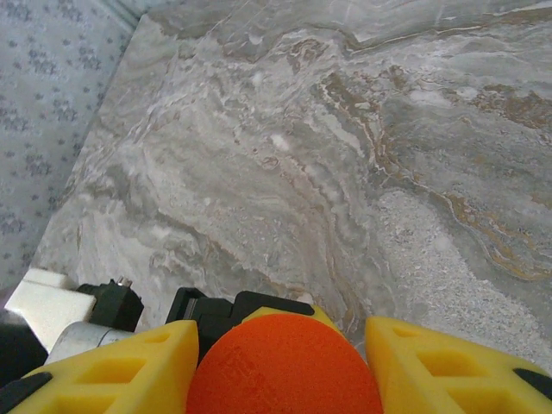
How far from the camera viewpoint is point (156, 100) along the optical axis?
0.54m

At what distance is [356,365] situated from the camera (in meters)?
0.08

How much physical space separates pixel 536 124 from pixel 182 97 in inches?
17.20

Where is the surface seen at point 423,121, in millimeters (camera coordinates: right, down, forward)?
(133, -79, 305)

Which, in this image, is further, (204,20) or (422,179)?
(204,20)

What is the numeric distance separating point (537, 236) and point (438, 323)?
0.09 metres

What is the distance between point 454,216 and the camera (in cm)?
26.7

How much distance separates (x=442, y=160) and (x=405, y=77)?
9.9 cm

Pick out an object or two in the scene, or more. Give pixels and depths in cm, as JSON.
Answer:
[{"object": "cap", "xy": [285, 370], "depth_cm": 8.1}]

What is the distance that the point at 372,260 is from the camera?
0.29m

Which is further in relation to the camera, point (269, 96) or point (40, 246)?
point (40, 246)

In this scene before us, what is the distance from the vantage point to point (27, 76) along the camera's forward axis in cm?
59.0

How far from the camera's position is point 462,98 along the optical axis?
293 millimetres

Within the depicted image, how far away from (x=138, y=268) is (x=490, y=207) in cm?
39.7

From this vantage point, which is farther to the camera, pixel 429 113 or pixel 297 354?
pixel 429 113

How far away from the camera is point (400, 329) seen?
82 millimetres

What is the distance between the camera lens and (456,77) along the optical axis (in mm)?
302

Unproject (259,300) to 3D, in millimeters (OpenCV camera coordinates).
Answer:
(-9, 48, 173)
